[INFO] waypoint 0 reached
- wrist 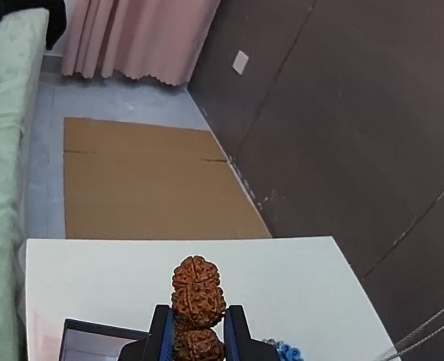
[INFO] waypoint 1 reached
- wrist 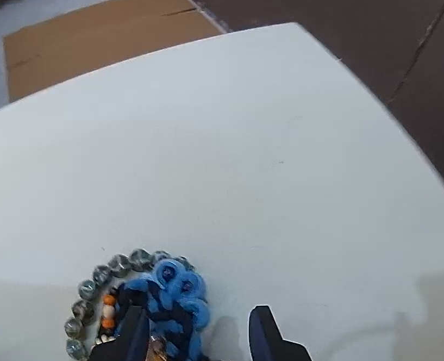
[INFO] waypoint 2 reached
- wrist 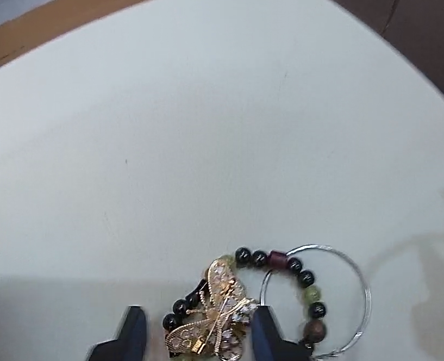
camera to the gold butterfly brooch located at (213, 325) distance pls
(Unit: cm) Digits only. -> 12.4
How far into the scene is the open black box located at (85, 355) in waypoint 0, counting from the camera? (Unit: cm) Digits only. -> 23.8
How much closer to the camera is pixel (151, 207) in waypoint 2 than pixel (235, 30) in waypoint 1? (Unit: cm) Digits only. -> 83.3
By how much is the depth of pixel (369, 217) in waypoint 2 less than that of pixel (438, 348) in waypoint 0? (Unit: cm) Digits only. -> 43.5
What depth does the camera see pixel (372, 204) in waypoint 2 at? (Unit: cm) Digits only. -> 15.8
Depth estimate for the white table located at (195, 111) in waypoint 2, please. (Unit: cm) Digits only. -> 17.8
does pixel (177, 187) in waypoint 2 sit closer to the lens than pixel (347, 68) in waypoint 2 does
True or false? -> True.
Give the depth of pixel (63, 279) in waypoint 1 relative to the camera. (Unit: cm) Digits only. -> 14.3
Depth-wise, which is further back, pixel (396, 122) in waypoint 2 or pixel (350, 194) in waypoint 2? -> pixel (396, 122) in waypoint 2
